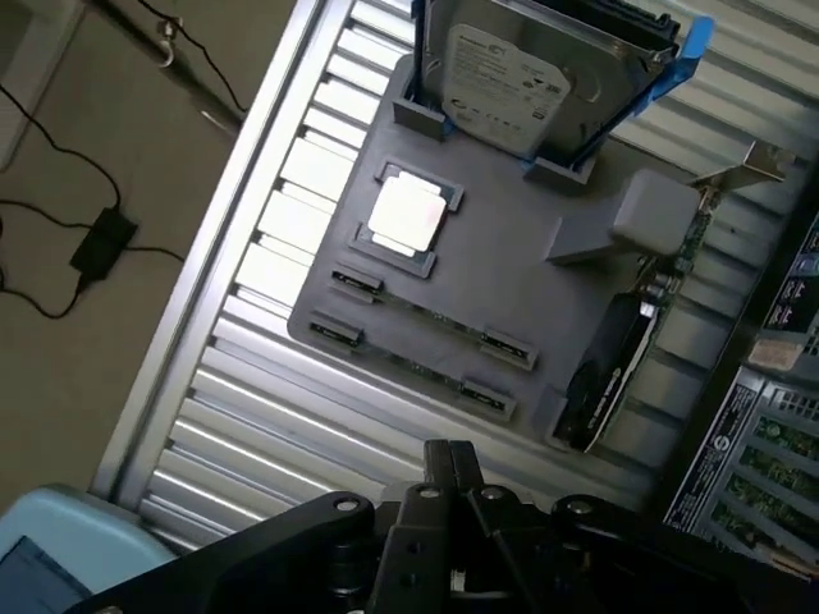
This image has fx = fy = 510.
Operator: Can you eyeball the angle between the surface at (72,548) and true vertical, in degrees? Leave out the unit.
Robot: 87
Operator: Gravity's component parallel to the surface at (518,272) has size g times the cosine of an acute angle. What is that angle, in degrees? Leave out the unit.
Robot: 89
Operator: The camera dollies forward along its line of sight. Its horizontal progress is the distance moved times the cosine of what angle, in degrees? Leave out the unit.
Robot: 88
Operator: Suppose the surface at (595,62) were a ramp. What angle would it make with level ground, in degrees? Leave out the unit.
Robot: 87
